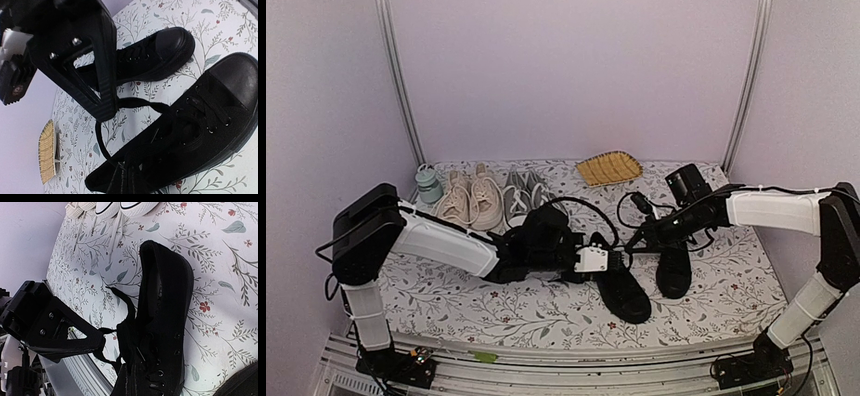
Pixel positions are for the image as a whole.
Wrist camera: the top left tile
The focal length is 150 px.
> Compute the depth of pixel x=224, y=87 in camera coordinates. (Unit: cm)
11.7 cm
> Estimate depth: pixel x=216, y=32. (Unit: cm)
18.4 cm
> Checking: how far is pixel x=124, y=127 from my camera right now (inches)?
10.0 in
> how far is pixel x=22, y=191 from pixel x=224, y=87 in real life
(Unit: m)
0.642 m
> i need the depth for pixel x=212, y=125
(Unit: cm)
11.9 cm
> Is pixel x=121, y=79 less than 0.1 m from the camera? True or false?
false
